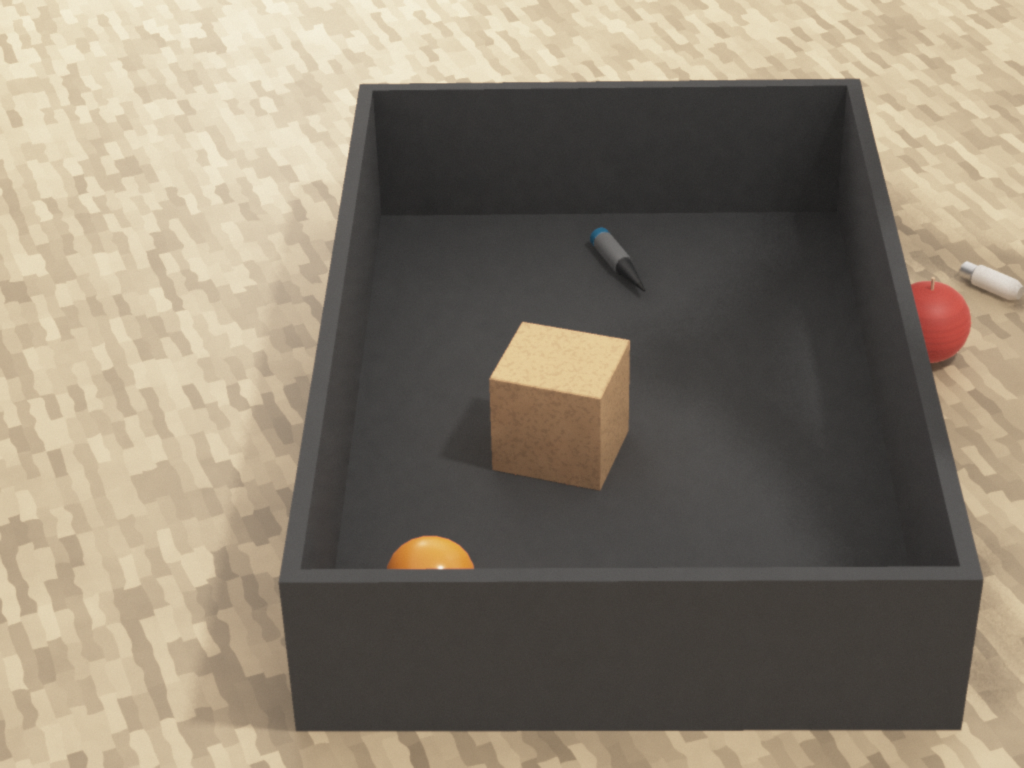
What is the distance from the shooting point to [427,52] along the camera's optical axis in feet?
6.479

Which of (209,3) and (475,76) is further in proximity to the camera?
(209,3)

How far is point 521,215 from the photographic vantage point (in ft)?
5.669

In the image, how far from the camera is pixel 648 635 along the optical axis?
3.963 feet

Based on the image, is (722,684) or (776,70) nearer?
(722,684)

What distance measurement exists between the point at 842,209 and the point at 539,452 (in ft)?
1.321

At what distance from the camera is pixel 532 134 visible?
1.684m

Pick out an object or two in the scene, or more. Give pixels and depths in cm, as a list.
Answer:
- marker [615,256]: 164.6 cm

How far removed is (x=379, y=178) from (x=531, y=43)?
1.114ft

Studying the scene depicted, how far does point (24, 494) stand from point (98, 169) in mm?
447

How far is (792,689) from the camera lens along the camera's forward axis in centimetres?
123.1

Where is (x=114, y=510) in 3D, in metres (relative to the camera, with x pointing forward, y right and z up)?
(1.433, -0.273, -0.087)

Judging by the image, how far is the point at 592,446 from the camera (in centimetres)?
141.3

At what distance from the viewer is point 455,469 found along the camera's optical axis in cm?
145.7

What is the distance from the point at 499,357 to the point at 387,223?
0.215m

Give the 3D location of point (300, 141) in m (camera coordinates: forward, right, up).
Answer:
(1.842, -0.187, 0.214)

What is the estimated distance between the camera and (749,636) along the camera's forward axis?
1.207 m

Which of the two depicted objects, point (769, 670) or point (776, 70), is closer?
point (769, 670)
